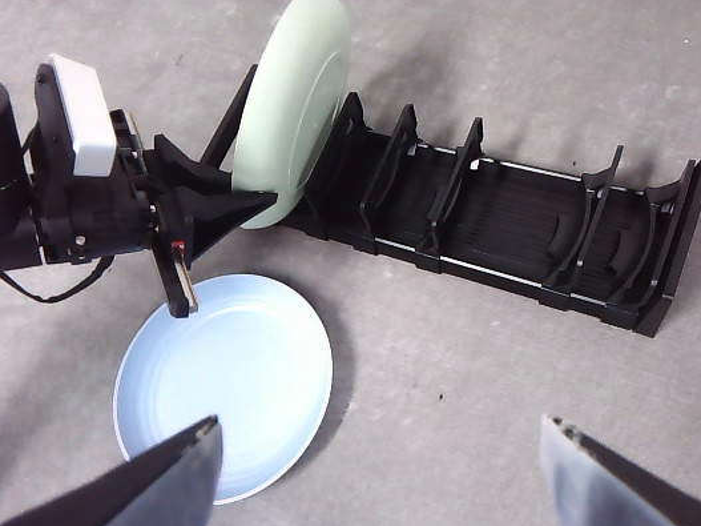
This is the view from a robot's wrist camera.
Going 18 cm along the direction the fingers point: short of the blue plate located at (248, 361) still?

yes

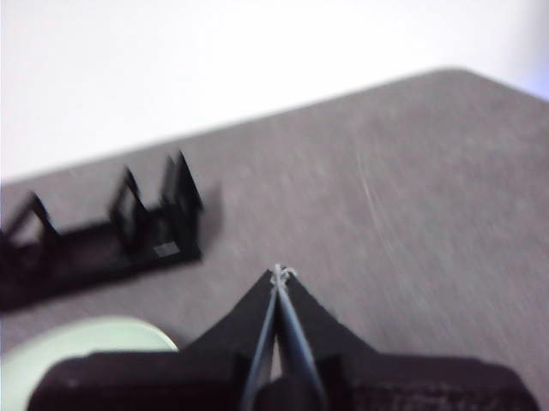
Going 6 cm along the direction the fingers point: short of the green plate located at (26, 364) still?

yes

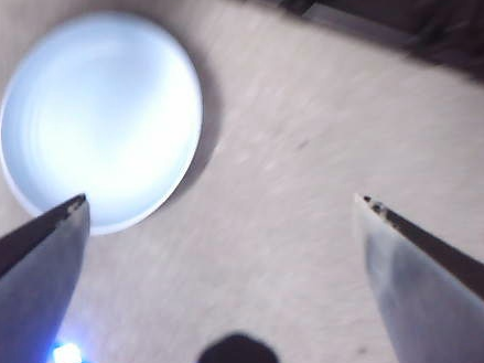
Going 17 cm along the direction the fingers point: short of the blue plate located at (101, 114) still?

yes

